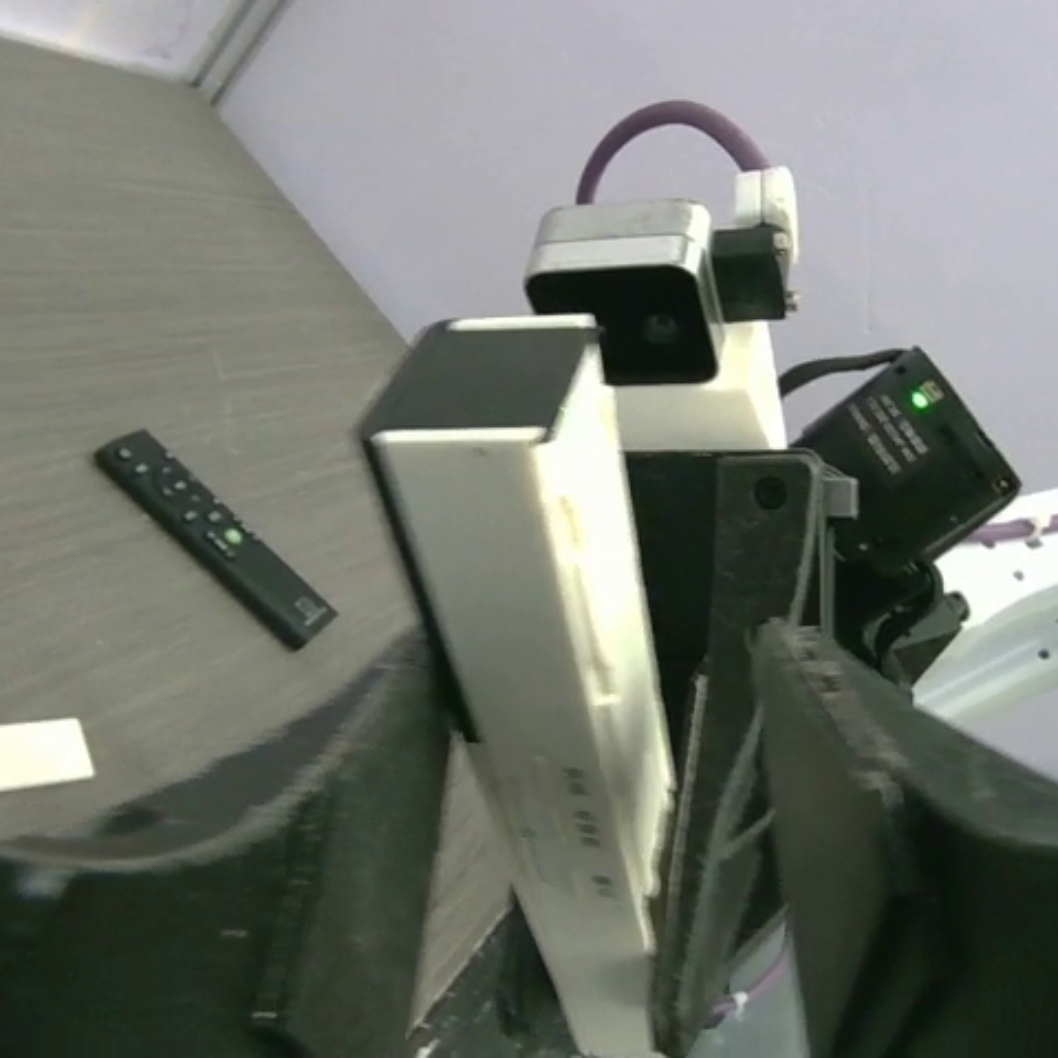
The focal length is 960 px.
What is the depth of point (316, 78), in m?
0.876
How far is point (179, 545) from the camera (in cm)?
51.6
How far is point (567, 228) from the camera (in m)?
0.223
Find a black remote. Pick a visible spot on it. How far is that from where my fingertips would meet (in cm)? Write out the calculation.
Where the fingertips would meet: at (623, 649), depth ≈ 14.9 cm
Black remote: at (139, 463), depth ≈ 51.6 cm
Ahead = object depth - fingertip depth = 51.6 - 14.9 = 36.7 cm
Right of the fingertips ≈ -27.1 cm
Down from the fingertips ≈ -5.5 cm
Distance = sqrt(ahead^2 + right^2 + down^2) = sqrt(36.7^2 + (-27.1)^2 + (-5.5)^2) = 46.0 cm
